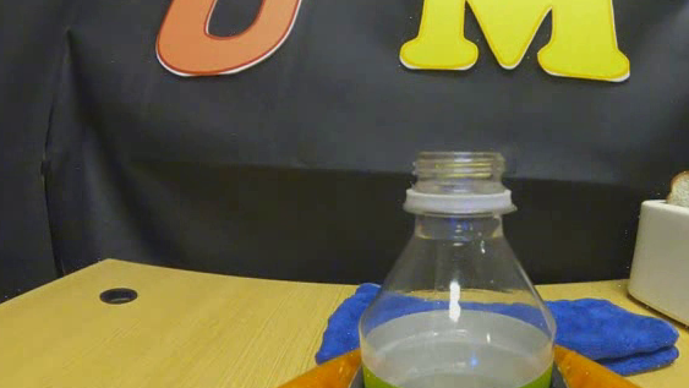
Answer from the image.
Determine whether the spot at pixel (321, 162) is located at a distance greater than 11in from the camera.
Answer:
yep
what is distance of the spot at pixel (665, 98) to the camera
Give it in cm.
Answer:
41.5cm
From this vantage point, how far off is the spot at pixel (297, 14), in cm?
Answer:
53.3cm
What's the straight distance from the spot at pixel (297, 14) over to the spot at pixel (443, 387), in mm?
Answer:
584mm
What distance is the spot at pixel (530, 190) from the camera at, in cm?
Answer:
46.9cm
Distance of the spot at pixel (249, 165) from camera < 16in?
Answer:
nope
